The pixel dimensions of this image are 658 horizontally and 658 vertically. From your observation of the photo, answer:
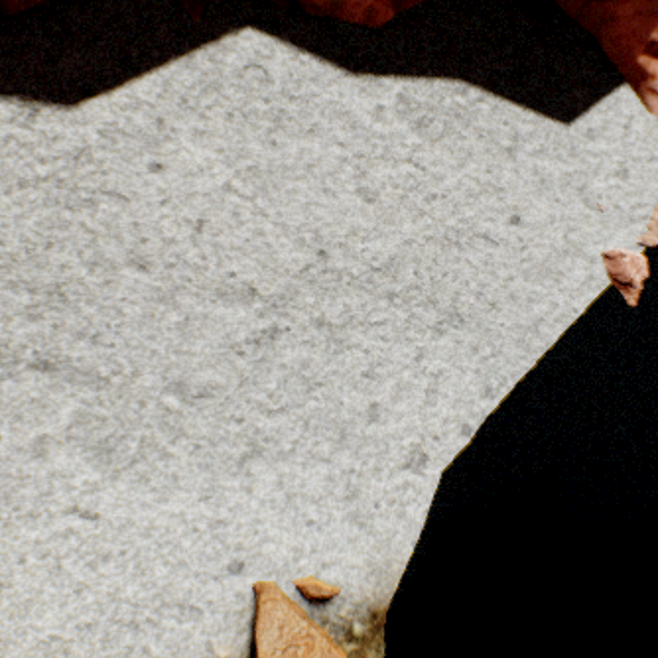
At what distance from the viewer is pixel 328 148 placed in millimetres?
8616

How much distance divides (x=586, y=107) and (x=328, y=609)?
28.1 ft

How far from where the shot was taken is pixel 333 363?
26.2 feet

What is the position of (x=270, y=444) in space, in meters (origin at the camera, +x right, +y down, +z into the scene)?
(-0.62, 1.32, 7.52)

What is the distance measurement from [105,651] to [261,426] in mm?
2607

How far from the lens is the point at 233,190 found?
26.8ft

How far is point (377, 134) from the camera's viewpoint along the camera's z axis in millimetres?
8854

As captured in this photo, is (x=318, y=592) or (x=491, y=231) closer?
(x=318, y=592)

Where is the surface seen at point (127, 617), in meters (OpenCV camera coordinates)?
(-1.95, 2.85, 6.69)

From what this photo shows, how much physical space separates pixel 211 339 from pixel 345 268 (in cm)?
193

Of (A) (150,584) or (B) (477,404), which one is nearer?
(A) (150,584)

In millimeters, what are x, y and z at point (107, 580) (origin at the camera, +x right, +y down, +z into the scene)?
(-2170, 2510, 6780)

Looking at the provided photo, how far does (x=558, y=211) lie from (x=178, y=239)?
221 inches

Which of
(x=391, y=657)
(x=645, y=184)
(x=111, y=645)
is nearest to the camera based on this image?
(x=111, y=645)

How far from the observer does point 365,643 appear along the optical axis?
23.1 ft

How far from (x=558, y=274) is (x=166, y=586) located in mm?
6546

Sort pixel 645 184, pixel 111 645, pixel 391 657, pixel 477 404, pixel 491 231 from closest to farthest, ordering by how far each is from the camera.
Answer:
pixel 111 645 < pixel 391 657 < pixel 477 404 < pixel 491 231 < pixel 645 184

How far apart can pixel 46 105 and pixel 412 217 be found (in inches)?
187

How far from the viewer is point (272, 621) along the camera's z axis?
670 cm

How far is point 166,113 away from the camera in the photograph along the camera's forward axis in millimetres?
8235

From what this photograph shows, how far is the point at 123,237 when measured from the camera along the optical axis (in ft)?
25.7

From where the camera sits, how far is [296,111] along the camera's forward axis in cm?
863
